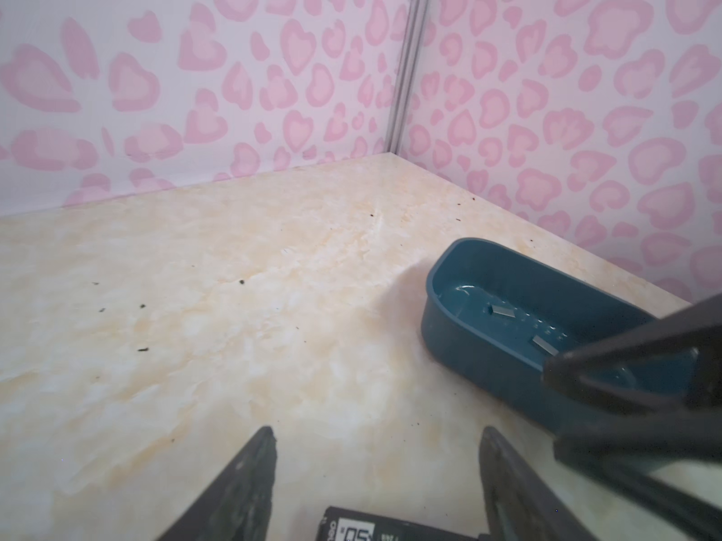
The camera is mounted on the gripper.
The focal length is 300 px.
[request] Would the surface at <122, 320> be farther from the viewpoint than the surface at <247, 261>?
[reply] No
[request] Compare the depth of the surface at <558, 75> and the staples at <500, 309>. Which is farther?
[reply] The surface at <558, 75>
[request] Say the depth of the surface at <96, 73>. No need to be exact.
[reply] 38 cm
